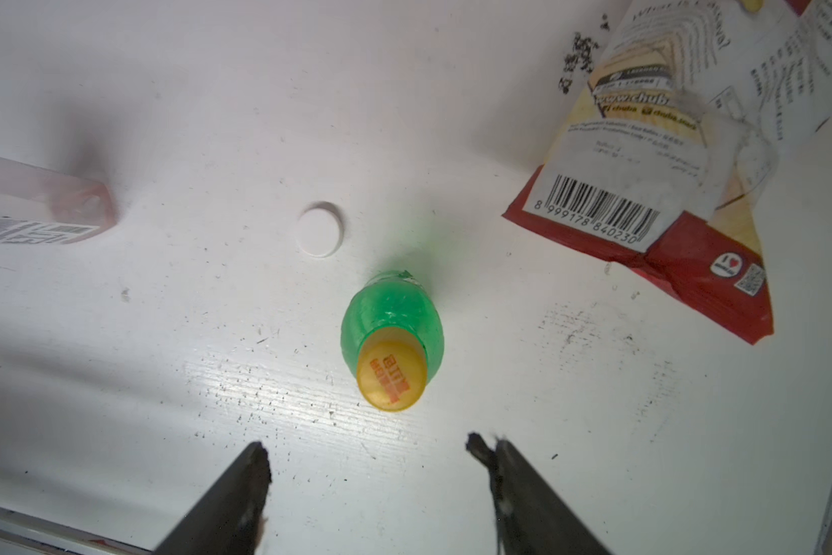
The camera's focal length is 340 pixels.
How far left or right should I steer the arm to line up with the orange-yellow cap at [390, 367]?
right by 0.003 m
What lateral offset separates the wide white plastic screw cap at [320, 226] from the gripper's fingertips?
left by 0.053 m
how far away is the wide white plastic screw cap at [320, 226] from the camera in this shot
0.289 m
